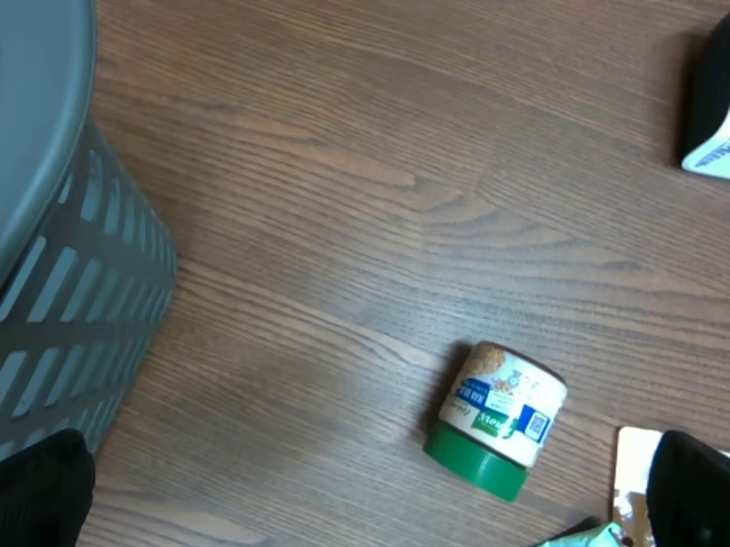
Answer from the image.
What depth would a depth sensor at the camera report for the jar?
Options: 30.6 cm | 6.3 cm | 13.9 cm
30.6 cm
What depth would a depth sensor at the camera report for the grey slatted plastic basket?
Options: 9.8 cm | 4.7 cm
9.8 cm
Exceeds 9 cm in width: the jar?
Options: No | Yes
No
